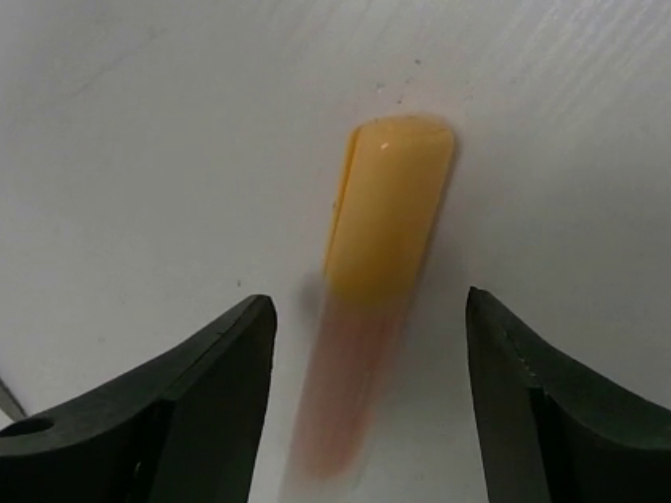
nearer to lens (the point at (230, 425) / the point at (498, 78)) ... the point at (230, 425)
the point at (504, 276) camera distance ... 152 mm
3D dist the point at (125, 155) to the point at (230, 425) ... 91 mm
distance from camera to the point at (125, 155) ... 171 mm
